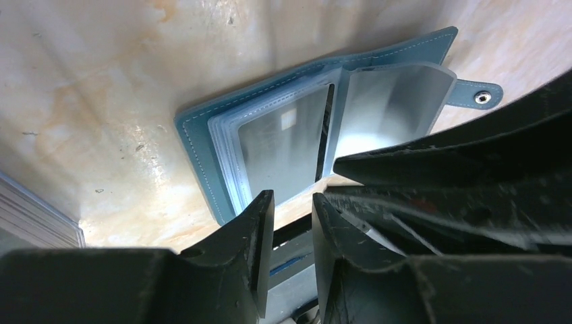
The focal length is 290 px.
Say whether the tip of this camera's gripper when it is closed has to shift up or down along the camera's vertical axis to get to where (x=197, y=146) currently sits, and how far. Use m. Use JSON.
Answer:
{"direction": "up", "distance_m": 0.027}

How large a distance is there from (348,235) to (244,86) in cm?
7.8

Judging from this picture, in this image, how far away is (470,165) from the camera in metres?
0.125

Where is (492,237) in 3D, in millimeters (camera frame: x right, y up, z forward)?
(70, -26, 100)

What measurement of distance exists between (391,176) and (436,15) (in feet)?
0.314

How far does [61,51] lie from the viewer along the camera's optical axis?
8.4 centimetres

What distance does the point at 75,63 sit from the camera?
0.290 feet

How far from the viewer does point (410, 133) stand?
6.87 inches

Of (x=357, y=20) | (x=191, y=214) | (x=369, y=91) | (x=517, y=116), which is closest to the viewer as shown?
(x=517, y=116)

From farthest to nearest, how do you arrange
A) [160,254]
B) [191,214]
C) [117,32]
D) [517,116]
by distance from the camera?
[191,214], [517,116], [117,32], [160,254]

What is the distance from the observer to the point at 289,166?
0.174m

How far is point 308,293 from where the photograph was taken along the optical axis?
0.560 m

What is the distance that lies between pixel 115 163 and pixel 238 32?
0.245 feet

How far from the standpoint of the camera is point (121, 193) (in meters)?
0.136

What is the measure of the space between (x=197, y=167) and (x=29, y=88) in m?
0.071

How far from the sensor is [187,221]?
182 millimetres

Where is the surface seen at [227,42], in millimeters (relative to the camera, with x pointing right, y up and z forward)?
(-24, 45, 110)

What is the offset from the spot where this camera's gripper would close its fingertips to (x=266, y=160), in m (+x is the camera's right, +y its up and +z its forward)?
(-0.013, 0.020, 0.008)

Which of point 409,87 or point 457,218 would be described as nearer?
point 457,218

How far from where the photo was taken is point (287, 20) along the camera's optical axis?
11.6 cm

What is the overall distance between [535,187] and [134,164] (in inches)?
5.97

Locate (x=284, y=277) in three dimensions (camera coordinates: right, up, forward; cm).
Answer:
(-0.8, -15.1, 37.9)

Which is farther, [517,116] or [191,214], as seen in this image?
[191,214]

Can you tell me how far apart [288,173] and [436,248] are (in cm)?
8.9

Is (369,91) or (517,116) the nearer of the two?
(517,116)

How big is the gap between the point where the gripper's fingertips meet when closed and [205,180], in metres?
0.047

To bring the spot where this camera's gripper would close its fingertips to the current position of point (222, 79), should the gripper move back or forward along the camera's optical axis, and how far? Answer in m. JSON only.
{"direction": "back", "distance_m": 0.029}
